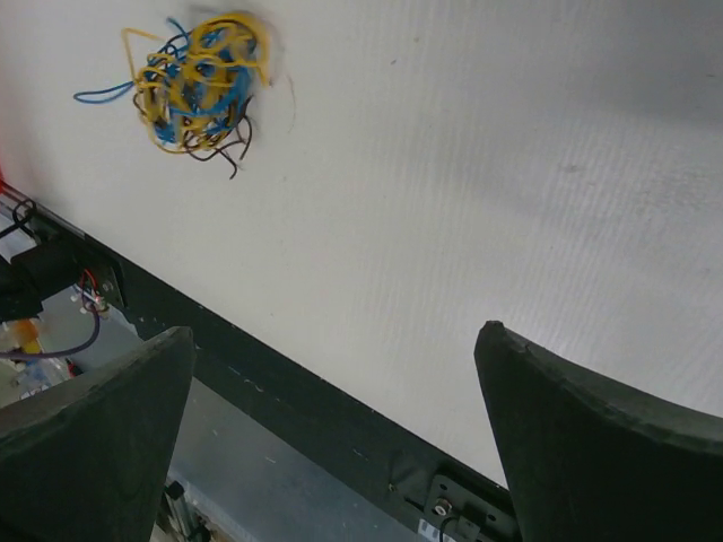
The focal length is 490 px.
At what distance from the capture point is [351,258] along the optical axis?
12.76 inches

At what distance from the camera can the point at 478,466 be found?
35.2 cm

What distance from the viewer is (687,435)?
0.218 feet

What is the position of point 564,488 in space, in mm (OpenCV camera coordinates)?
(38, 41, 94)

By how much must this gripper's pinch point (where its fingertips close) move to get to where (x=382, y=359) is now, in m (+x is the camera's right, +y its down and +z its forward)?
(0.023, 0.045, 0.207)

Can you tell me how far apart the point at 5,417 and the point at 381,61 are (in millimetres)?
224

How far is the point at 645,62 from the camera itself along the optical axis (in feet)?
0.614

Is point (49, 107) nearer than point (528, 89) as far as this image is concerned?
No

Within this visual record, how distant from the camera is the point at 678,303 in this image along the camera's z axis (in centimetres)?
22.2

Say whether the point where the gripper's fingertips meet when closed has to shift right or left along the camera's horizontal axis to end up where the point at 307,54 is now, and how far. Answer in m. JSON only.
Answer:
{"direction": "left", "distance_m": 0.021}

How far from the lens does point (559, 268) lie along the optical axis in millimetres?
245

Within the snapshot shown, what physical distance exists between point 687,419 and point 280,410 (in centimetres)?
44.2

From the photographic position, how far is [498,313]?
279mm

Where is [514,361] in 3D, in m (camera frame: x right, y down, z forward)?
(0.036, 0.022, 0.118)

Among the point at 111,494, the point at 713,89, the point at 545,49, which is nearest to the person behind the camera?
the point at 111,494

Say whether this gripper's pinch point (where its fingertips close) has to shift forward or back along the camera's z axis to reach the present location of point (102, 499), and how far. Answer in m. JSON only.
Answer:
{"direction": "back", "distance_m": 0.061}

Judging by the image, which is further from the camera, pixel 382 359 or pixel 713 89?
pixel 382 359

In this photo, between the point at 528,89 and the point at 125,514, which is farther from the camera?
the point at 528,89

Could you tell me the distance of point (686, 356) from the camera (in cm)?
23.1

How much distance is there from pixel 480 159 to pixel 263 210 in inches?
6.73

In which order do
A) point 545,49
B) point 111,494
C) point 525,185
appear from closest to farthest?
point 111,494, point 545,49, point 525,185

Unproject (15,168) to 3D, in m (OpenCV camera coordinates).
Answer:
(-0.434, -0.128, 0.587)

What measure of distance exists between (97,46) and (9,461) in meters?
0.403

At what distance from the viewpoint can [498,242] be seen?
10.12 inches

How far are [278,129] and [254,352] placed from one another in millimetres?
230

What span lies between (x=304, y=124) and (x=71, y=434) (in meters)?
0.244

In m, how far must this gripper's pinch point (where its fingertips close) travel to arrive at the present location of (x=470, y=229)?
0.139
